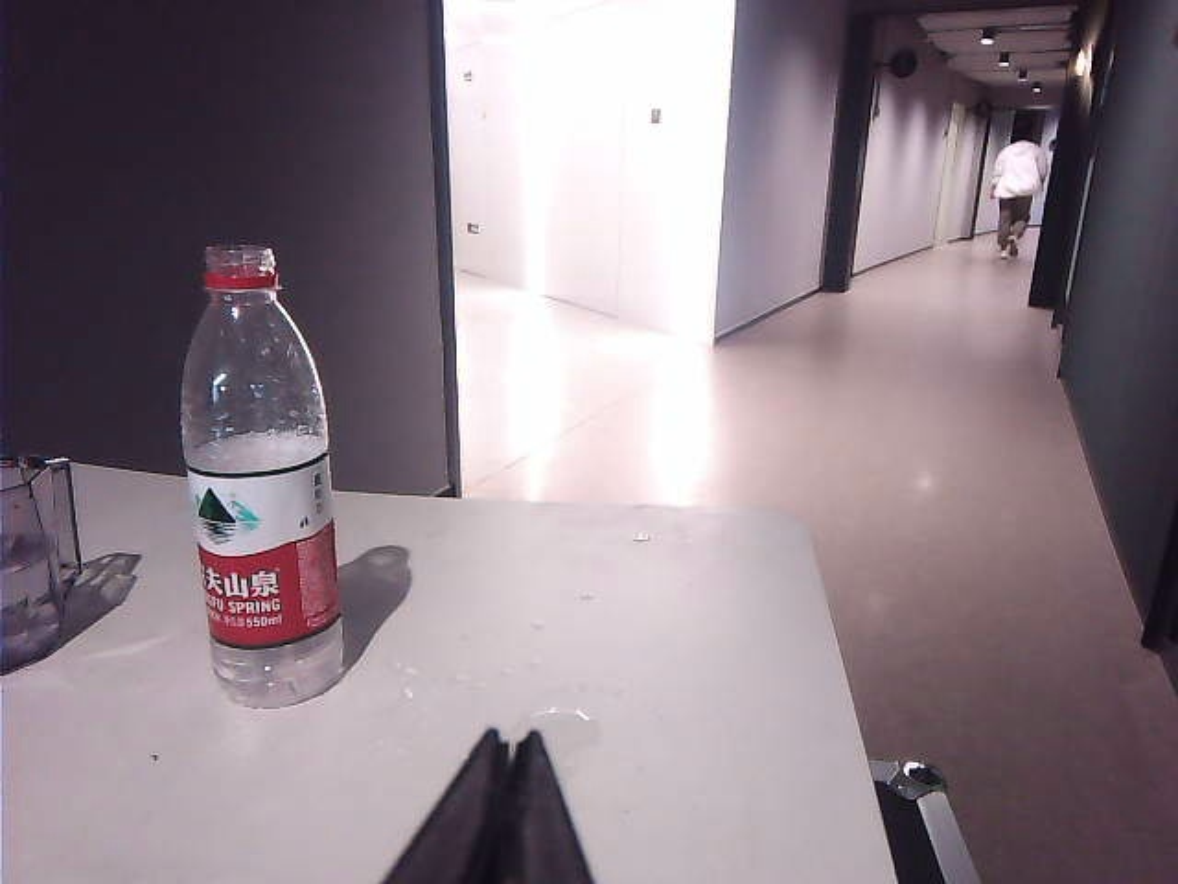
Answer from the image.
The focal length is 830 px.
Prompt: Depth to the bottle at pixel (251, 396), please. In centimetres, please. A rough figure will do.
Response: 38 centimetres.

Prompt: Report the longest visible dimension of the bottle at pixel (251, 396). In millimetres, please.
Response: 230 millimetres.

